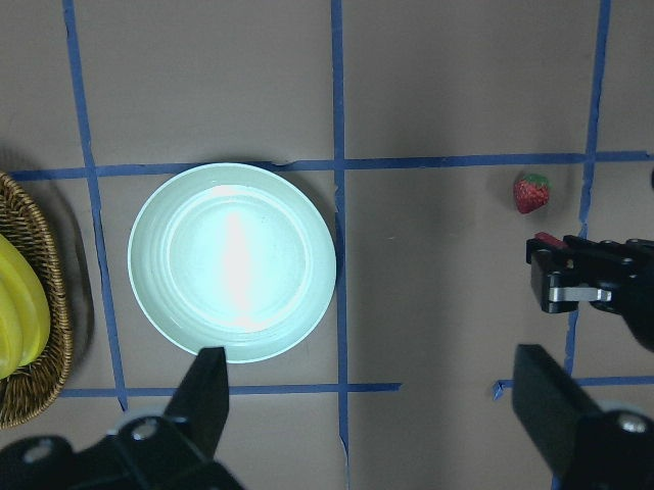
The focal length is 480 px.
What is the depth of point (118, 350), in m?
0.499
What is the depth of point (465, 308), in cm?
48.8
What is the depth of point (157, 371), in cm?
50.5
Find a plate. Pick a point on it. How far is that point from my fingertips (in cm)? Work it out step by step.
Where the fingertips would meet: at (369, 359), depth ≈ 15.9 cm
Plate: at (232, 257), depth ≈ 46.8 cm
Forward = object depth - fingertip depth = 46.8 - 15.9 = 30.9 cm
Right of the fingertips ≈ -11.2 cm
Down from the fingertips ≈ -2.5 cm
Total distance = sqrt(forward^2 + right^2 + down^2) = sqrt(30.9^2 + (-11.2)^2 + (-2.5)^2) = 33.0 cm
